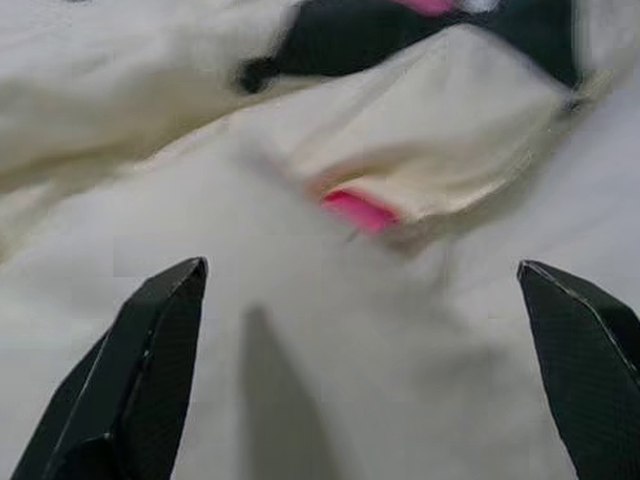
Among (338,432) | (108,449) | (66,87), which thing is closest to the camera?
(108,449)

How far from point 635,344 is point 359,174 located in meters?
0.140

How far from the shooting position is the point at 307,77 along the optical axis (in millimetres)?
243

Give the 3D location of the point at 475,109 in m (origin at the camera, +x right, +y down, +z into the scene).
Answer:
(0.065, -0.054, 0.215)

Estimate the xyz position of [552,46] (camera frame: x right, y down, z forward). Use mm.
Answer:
(106, -88, 235)

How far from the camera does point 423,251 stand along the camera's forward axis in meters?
0.198

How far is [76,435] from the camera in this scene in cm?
6.6

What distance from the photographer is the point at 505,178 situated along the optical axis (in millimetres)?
215

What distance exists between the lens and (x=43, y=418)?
0.232 feet

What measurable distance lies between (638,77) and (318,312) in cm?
20.4

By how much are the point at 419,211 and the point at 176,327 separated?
0.127 meters

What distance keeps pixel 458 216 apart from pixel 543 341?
0.109 m

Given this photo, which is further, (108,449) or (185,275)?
(185,275)

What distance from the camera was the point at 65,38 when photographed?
0.692 feet

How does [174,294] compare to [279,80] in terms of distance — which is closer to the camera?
[174,294]

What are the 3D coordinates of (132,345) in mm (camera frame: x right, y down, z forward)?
(-28, 15, 78)

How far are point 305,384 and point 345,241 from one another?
0.059 meters

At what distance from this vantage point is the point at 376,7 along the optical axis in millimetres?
256

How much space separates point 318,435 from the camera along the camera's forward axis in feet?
0.400

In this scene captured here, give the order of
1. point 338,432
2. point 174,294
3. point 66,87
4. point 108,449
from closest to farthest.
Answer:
point 108,449 < point 174,294 < point 338,432 < point 66,87

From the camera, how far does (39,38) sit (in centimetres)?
21.1

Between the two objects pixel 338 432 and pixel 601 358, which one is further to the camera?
pixel 338 432

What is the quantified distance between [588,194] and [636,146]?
1.36 inches
